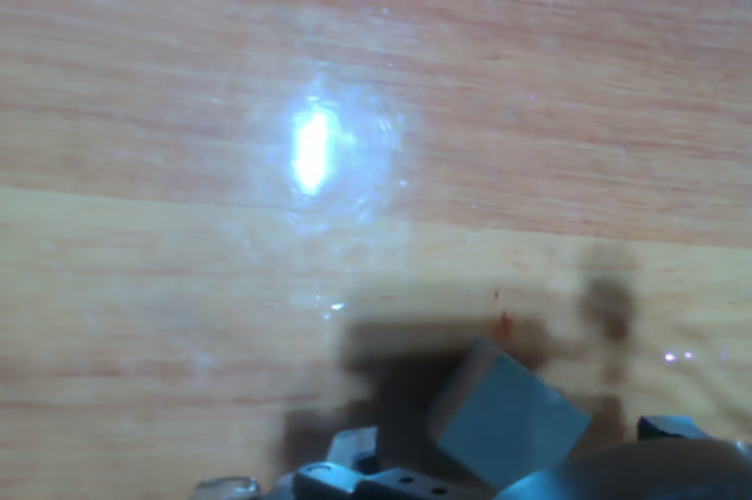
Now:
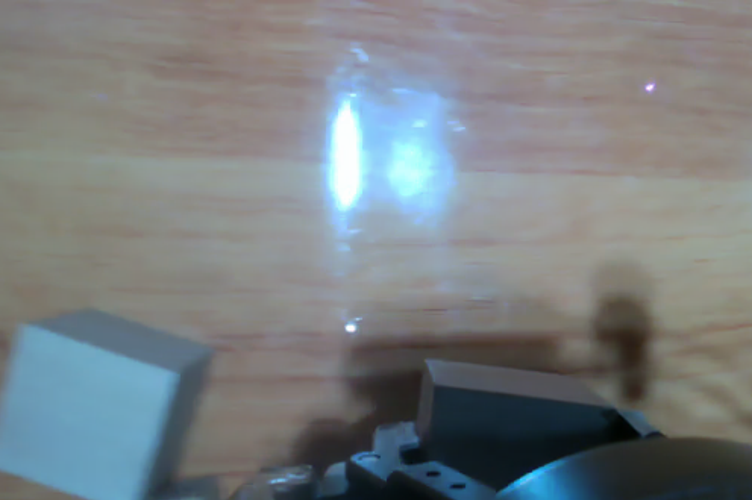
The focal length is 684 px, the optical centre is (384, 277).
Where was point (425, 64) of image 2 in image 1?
[116, 93]
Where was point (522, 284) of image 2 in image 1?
[211, 315]
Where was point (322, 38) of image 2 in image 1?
[10, 62]
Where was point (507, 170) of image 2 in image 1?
[198, 203]
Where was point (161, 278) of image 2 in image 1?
out of view
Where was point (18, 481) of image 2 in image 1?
out of view
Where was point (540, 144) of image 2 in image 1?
[231, 179]
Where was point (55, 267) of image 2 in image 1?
out of view
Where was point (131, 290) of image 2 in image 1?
out of view
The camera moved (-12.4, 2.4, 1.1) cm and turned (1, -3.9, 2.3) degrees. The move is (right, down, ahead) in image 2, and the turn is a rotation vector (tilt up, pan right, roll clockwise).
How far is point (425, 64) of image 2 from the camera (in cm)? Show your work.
Match in image 1: (116, 93)
Lens distortion: small
Without the rotation = (116, 93) rotated by (-1, 3.9, -2.3) degrees = (163, 120)
Disparity in x = 163 − 425 = -262 px
Pixels from centre = 163 − 384 = -221 px
Depth = (focal length × move right − pixels from centre × move ahead) ÷ disparity = (684 × (-12.4) − (-221) × 1.1) ÷ (-262) = (-8481.6 − (-243.1)) ÷ (-262) = -8238.5 ÷ (-262) = 31.4 cm
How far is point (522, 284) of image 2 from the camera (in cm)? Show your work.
Match in image 1: (211, 315)
Lens distortion: small
Without the rotation = (211, 315) rotated by (-1, 3.9, -2.3) degrees = (261, 332)
Disparity in x = 261 − 522 = -261 px
Pixels from centre = 261 − 384 = -123 px
Depth = (focal length × move right − pixels from centre × move ahead) ÷ disparity = (684 × (-12.4) − (-123) × 1.1) ÷ (-261) = (-8481.6 − (-135.3)) ÷ (-261) = -8346.3 ÷ (-261) = 32.0 cm
